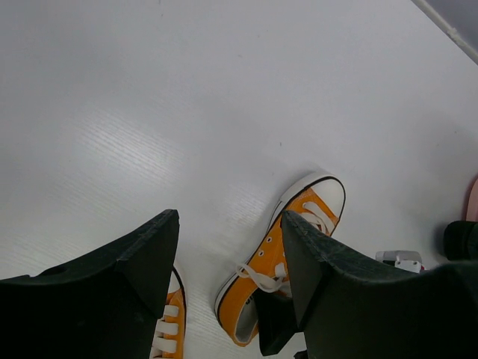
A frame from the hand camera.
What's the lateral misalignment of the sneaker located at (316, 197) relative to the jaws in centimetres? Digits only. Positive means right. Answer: 10.4
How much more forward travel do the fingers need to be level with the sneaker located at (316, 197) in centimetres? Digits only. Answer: 14.3
